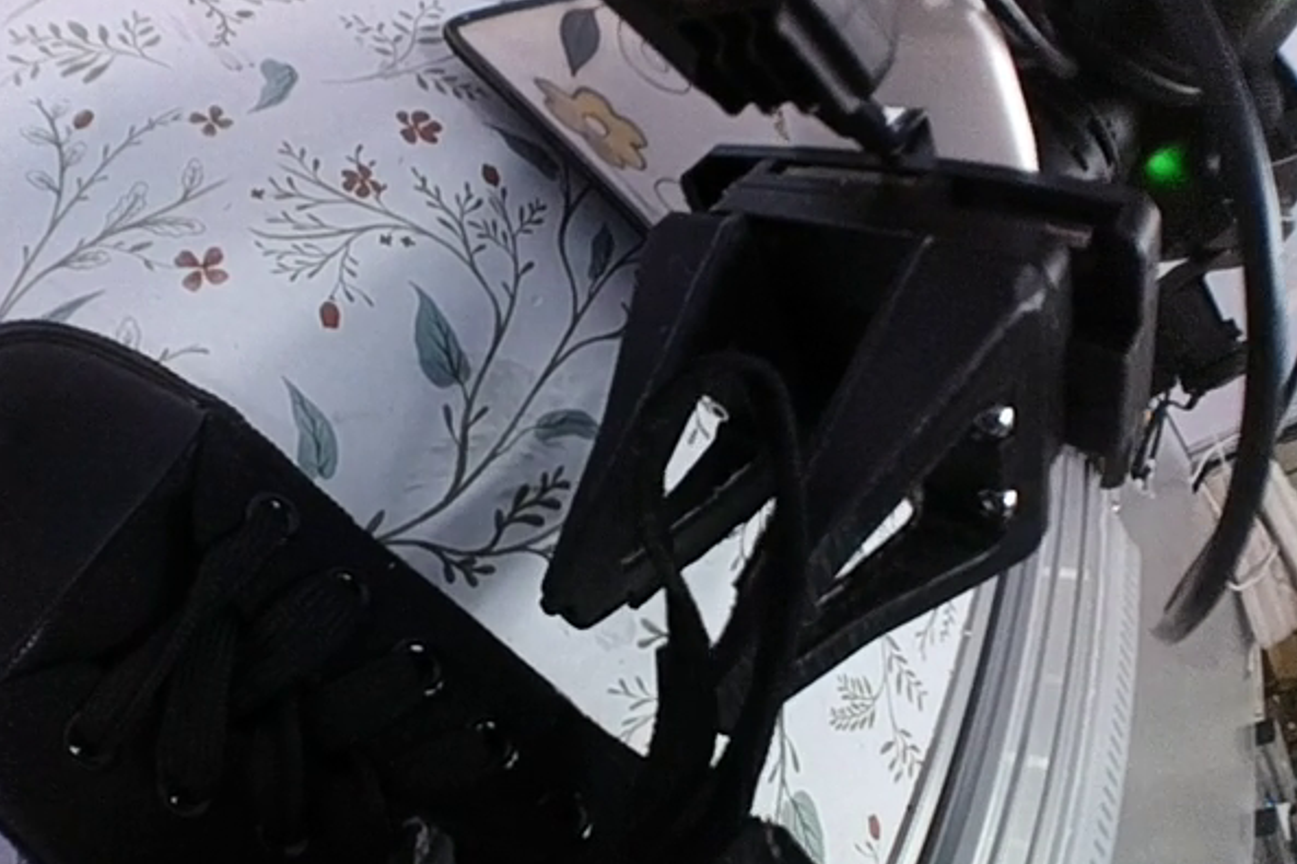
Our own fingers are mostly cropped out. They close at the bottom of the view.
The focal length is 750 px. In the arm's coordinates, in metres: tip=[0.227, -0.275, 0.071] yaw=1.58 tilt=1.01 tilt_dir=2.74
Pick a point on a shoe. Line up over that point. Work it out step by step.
Shoe: at (173, 670)
Going straight down, the gripper lands at: (550, 852)
Error right in the picture ≈ -0.058 m
Error up in the picture ≈ 0.023 m
Picture right, in the arm's axes = (cos(yaw), sin(yaw)) = (cos(1.58), sin(1.58)) = (-0.009, 1.000)
Picture up, in the arm's axes = (-sin(yaw), cos(yaw)) = (-1.000, -0.009)
Move = error right × picture right + error up × picture up = -0.058 × (-0.009, 1.000) + 0.023 × (-1.000, -0.009) = (-0.022, -0.058) m
Goal = tip + move = (0.227, -0.275) + (-0.022, -0.058) = (0.205, -0.333) m
Length of the move = √((-0.022)² + (-0.058)²) = 0.062 m
Already lined up (within 0.02 m)? 0.062 ≥ 0.02, so no
